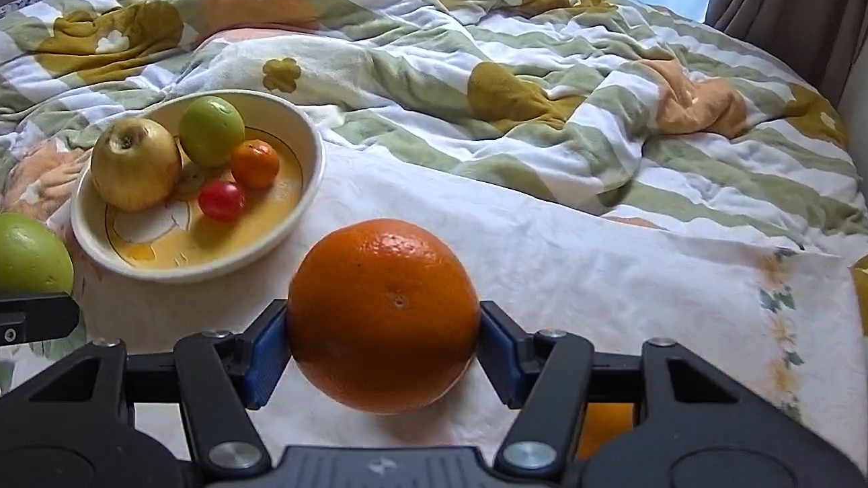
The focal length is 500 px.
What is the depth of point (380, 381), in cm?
11.6
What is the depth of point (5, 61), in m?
0.749
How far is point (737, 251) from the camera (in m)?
0.319
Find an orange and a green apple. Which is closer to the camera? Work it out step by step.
Orange: at (382, 304), depth ≈ 11.6 cm
Green apple: at (211, 125), depth ≈ 35.7 cm
Compare the depths: 11.6 < 35.7
Closer to the camera: orange
